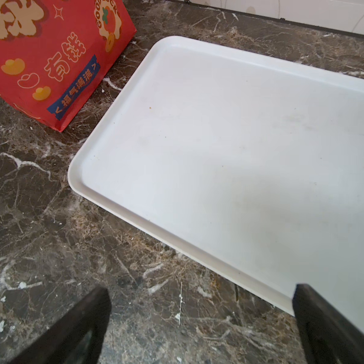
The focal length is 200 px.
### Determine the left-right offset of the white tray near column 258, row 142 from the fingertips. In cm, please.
right by 7.2

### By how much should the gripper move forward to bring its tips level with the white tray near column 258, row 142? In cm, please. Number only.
18.2

